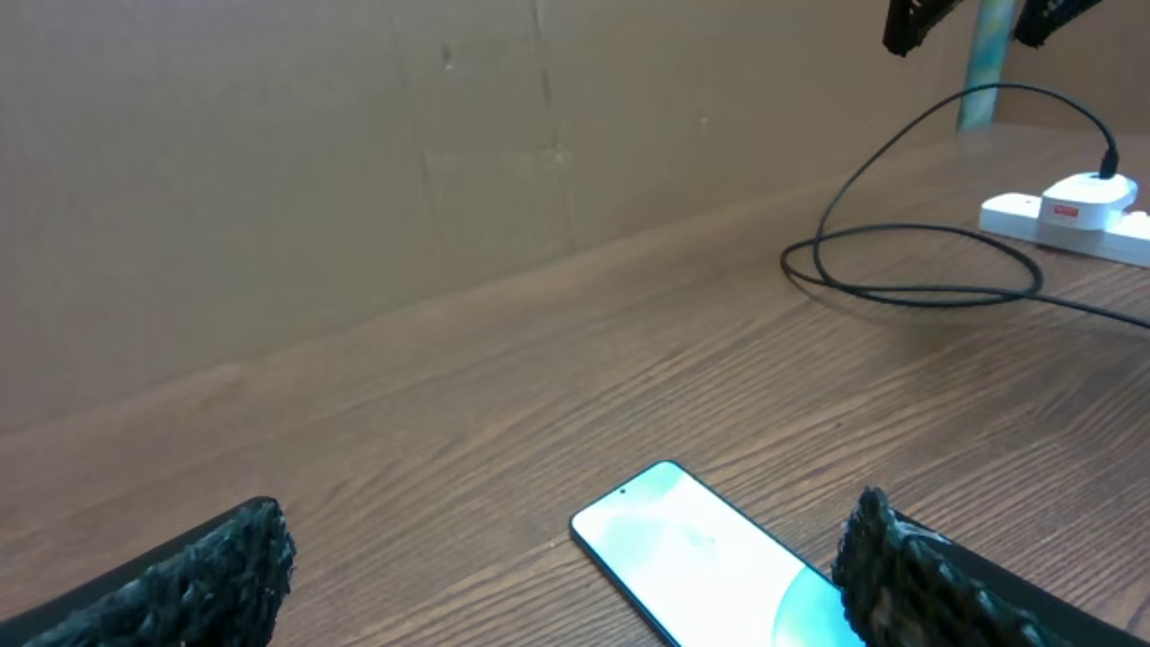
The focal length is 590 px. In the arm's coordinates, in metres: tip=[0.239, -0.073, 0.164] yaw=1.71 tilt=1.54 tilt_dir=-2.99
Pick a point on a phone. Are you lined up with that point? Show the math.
Phone: at (725, 592)
Spot straight below the gripper: below the image
Gap right in the image ≈ 0.047 m
Gap up in the image ≈ 0.110 m
Image right, in the arm's axes = (cos(yaw), sin(yaw)) = (cos(1.71), sin(1.71)) = (-0.139, 0.990)
Image up, in the arm's axes = (-sin(yaw), cos(yaw)) = (-0.990, -0.139)
Move = gap right × image right + gap up × image up = 0.047 × (-0.139, 0.990) + 0.110 × (-0.990, -0.139) = (-0.115, 0.031) m
Target = tip + move = (0.239, -0.073) + (-0.115, 0.031) = (0.124, -0.042) m
Length of the move = √((-0.115)² + 0.031²) = 0.119 m
Lined up (within 0.02 m)? 0.119 ≥ 0.02, so no
